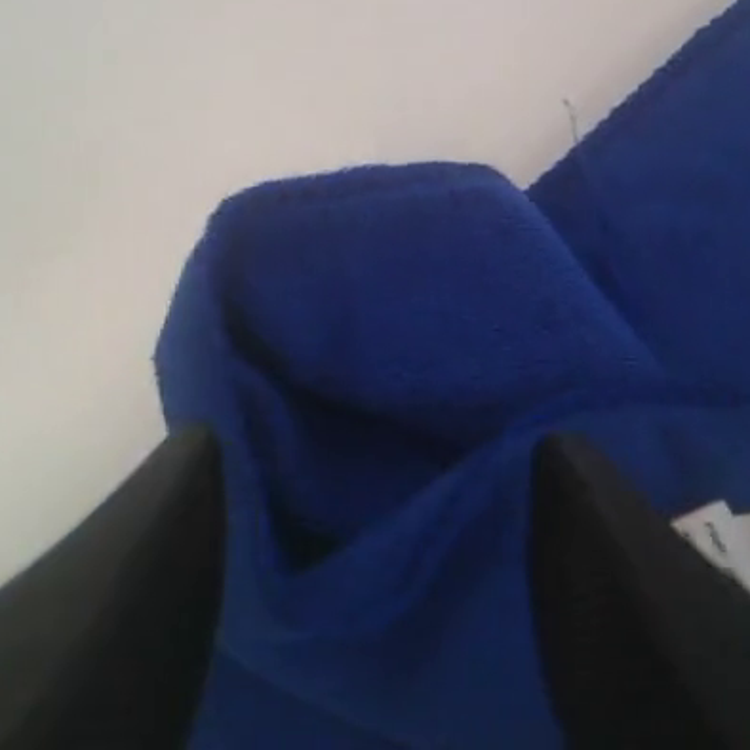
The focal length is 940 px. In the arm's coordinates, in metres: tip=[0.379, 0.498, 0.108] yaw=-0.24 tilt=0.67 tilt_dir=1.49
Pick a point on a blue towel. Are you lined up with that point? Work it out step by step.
Blue towel: pixel (733, 292)
Spot straight below the gripper: (414, 523)
Offset right in the image ≈ 0.076 m
Offset up in the image ≈ 0.054 m
Image right, in the arm's axes = (cos(yaw), sin(yaw)) = (cos(-0.24), sin(-0.24)) = (0.971, -0.238)
Image up, in the arm's axes = (-sin(yaw), cos(yaw)) = (0.238, 0.971)
Move = offset right * image right + offset up * image up = 0.076 * (0.971, -0.238) + 0.054 * (0.238, 0.971) = (0.087, 0.034) m
Target = tip + move = (0.379, 0.498) + (0.087, 0.034) = (0.466, 0.532) m
Length of the move = sqrt(0.087^2 + 0.034^2) = 0.093 m
Lined up (within 0.02 m)? 0.093 >= 0.02, so no
